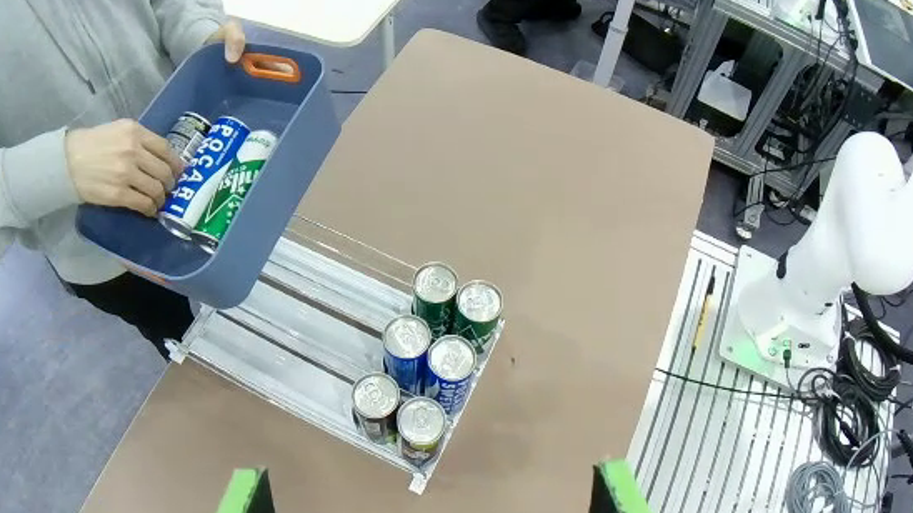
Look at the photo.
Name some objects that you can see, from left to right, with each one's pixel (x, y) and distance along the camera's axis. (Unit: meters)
blue soda can: [200, 180], 0.599 m
green soda can: [250, 159], 0.617 m
silver wire rack: [314, 320], 0.791 m
blue soda can: [407, 338], 0.635 m
green soda can: [435, 283], 0.670 m
blue soda can: [452, 360], 0.628 m
green soda can: [480, 303], 0.660 m

